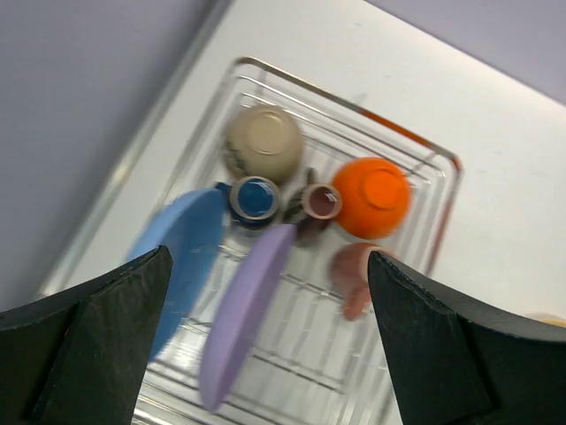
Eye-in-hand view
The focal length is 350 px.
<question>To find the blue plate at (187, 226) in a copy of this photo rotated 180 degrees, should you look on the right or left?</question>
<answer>Right</answer>
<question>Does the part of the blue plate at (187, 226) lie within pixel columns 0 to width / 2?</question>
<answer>Yes</answer>
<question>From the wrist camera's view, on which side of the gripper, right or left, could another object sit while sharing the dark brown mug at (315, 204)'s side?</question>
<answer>Right</answer>
